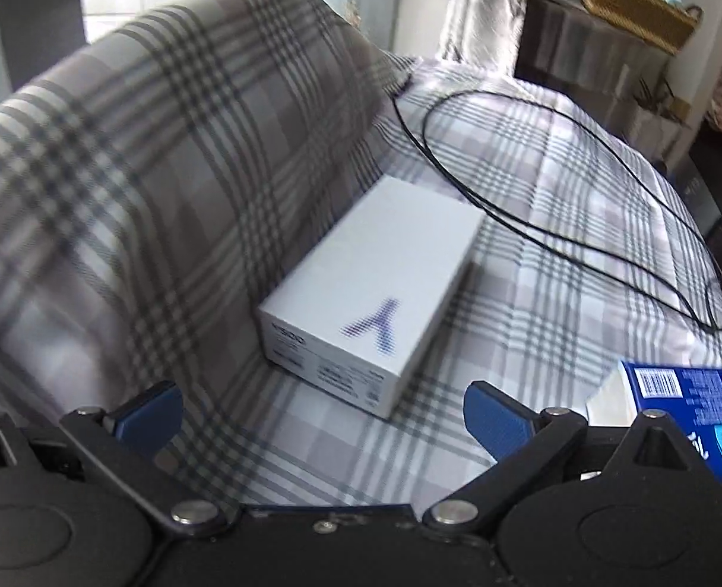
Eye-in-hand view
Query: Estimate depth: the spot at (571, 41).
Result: 663 mm.
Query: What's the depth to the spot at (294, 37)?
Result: 279 mm.
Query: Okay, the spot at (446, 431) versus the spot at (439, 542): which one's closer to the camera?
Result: The spot at (439, 542).
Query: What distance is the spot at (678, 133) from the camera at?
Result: 924 mm.
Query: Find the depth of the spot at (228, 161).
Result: 217 mm.
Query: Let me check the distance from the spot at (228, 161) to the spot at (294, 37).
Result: 133 mm.
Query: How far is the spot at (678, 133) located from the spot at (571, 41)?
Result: 543 mm.
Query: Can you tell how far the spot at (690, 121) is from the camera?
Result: 889 mm.
